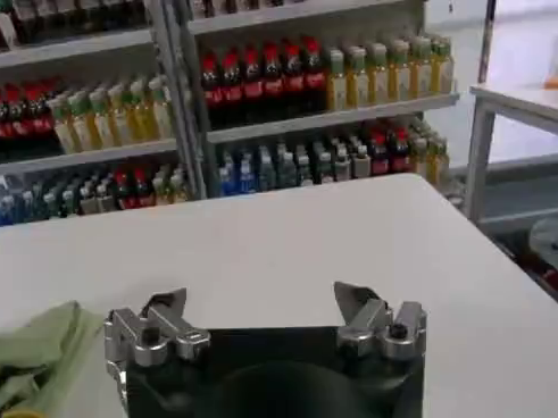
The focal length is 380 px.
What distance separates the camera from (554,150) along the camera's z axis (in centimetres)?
225.0

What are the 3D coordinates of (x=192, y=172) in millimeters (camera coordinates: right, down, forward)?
(-304, -129, 1304)

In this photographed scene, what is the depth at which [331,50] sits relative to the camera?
52.02 inches

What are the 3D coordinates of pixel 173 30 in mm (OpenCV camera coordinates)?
(-323, -544, 1131)

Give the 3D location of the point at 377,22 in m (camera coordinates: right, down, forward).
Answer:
(0.395, -0.750, 1.549)

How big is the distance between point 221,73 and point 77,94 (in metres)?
0.509

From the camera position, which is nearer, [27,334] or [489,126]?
[27,334]

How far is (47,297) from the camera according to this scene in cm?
45.7

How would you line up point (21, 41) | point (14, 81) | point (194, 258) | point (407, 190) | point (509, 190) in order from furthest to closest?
point (509, 190)
point (14, 81)
point (21, 41)
point (407, 190)
point (194, 258)

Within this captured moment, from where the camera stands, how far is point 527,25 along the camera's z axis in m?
1.876

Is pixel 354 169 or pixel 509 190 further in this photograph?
pixel 509 190

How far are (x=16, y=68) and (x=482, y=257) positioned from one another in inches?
68.40

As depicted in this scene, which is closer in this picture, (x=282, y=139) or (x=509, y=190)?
(x=282, y=139)

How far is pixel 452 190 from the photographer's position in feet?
4.854

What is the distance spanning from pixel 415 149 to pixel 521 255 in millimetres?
518

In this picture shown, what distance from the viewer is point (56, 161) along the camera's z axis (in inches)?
51.31

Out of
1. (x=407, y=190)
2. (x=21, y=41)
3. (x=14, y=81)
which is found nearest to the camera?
(x=407, y=190)

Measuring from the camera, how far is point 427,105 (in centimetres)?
134.4

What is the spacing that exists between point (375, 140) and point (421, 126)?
0.807ft

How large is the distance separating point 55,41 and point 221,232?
1096mm

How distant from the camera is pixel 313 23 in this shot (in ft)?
4.906

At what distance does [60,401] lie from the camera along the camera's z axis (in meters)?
0.314

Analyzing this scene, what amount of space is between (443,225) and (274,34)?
1204 millimetres
